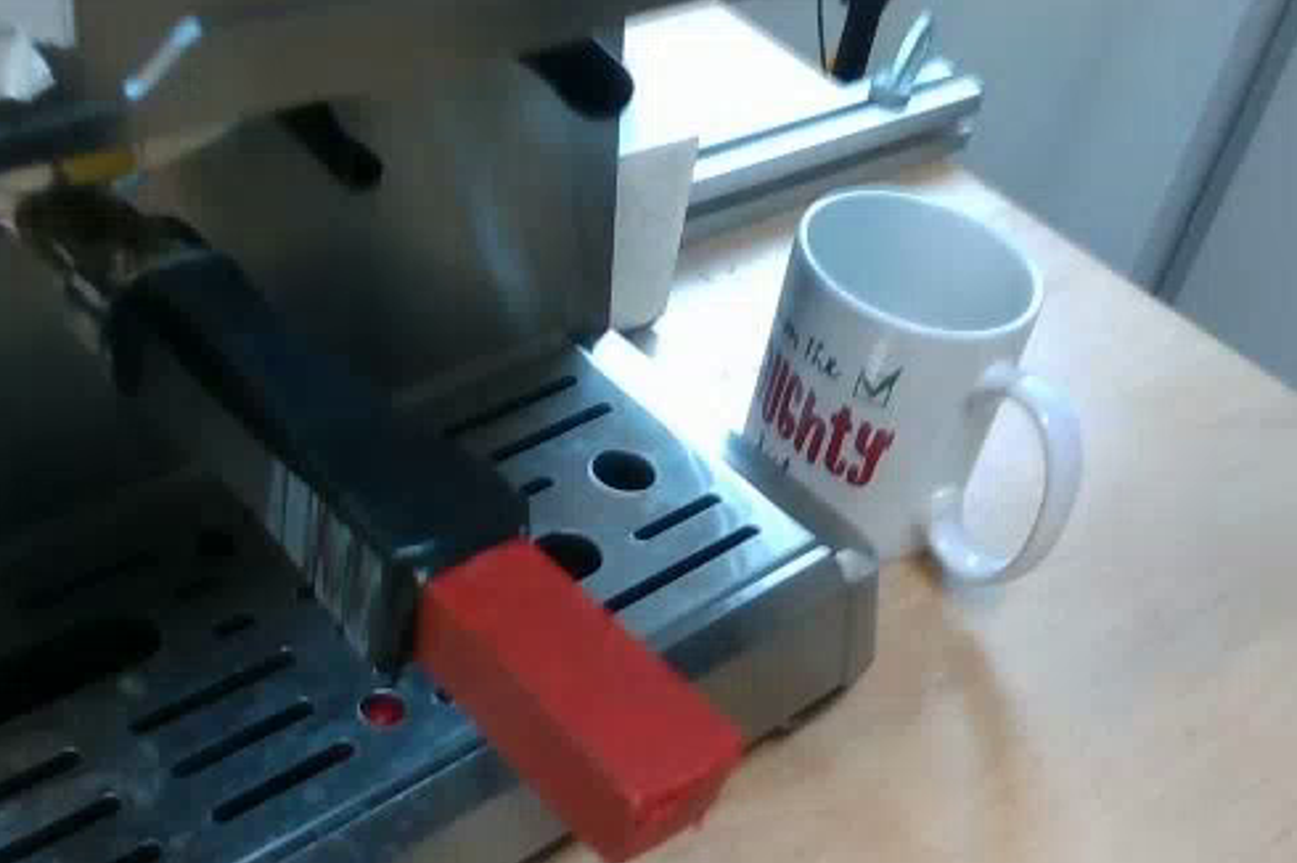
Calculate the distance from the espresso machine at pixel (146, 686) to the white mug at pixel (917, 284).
30 cm
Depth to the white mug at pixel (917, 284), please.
55 cm
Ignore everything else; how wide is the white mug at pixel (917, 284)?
10 cm
